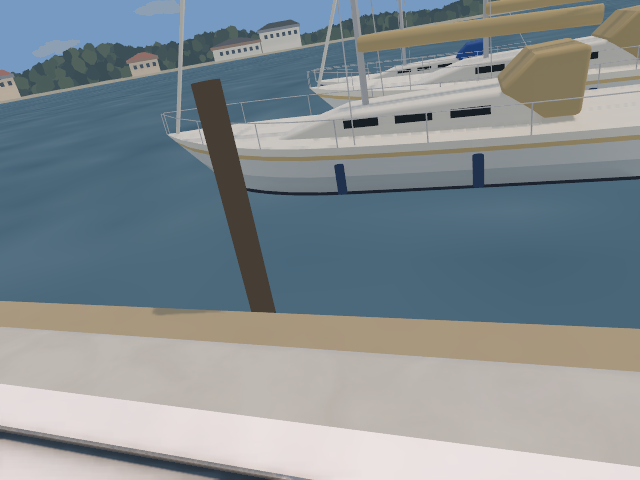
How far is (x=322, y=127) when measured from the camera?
10676 millimetres

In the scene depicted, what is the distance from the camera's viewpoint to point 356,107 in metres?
11.090

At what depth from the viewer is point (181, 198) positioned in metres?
12.827

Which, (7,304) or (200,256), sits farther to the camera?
(200,256)

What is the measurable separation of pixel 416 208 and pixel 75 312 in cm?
646.4

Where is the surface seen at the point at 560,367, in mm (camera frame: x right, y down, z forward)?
(938, 497, 1758)

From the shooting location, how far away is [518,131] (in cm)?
890.9

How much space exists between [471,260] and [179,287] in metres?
4.930

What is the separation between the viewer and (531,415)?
5.063 ft

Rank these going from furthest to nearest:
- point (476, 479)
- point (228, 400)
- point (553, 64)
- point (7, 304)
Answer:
1. point (553, 64)
2. point (7, 304)
3. point (228, 400)
4. point (476, 479)

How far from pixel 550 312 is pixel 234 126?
10407mm

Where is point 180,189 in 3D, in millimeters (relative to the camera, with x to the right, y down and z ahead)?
(-4246, -1537, 13720)

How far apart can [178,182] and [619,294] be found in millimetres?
12403

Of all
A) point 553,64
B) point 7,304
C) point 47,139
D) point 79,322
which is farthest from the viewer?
point 47,139

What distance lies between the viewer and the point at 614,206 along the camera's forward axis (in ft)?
26.282

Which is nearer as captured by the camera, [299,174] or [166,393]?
[166,393]

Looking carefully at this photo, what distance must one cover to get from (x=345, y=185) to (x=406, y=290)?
12.843ft

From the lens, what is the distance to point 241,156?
11.015m

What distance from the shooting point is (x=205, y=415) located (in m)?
0.478

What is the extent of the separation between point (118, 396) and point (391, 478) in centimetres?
192.2

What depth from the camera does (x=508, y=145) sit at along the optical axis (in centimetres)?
878.4

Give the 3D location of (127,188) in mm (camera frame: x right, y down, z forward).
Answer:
(-6360, -1702, 14894)

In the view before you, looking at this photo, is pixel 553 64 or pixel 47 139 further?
pixel 47 139
